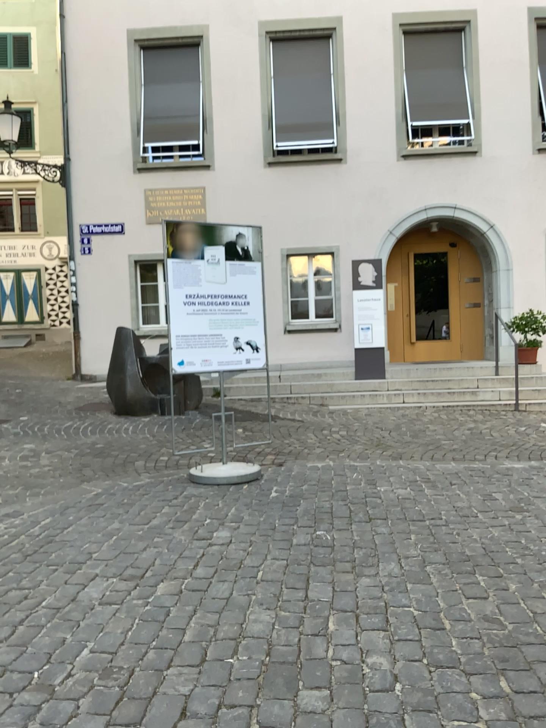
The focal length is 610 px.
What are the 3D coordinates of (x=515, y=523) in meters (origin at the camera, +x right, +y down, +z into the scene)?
(1.45, 1.00, 3.65)

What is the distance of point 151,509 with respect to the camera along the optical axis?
409 cm

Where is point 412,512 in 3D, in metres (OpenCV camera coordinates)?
(0.91, 1.01, 3.94)

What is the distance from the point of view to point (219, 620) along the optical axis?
2.55m

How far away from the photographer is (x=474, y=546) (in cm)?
332

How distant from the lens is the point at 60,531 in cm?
364

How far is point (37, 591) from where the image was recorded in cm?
284

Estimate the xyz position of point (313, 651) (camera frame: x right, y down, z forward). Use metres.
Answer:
(0.15, 1.11, 2.30)

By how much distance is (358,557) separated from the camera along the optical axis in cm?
319

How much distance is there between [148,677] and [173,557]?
106 centimetres

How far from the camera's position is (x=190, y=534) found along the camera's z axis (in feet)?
11.7

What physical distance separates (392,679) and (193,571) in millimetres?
1231

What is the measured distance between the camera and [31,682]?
7.04 feet

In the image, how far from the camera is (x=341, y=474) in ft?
16.0

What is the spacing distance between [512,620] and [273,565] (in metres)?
1.14
